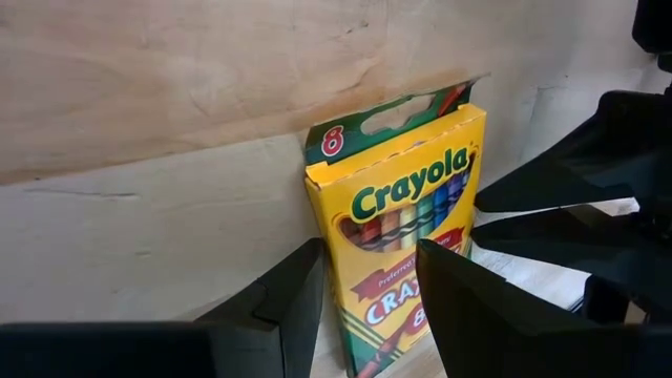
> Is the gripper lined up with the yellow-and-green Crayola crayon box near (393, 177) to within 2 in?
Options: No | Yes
Yes
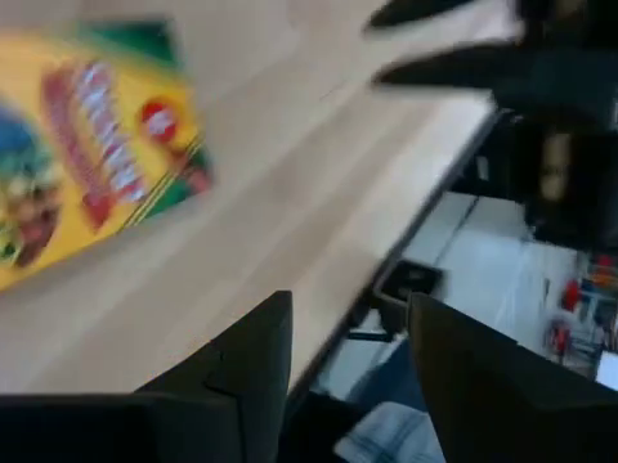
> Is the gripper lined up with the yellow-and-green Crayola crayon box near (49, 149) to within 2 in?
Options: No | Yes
No
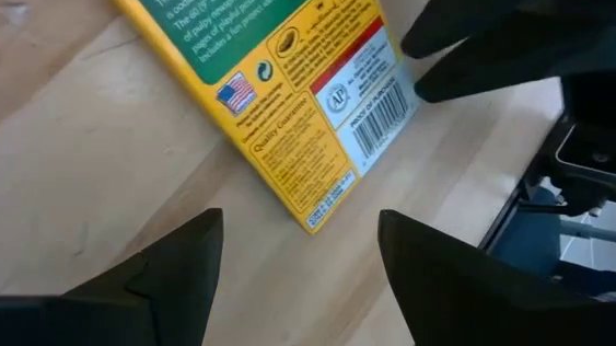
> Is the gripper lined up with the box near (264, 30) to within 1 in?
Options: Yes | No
No
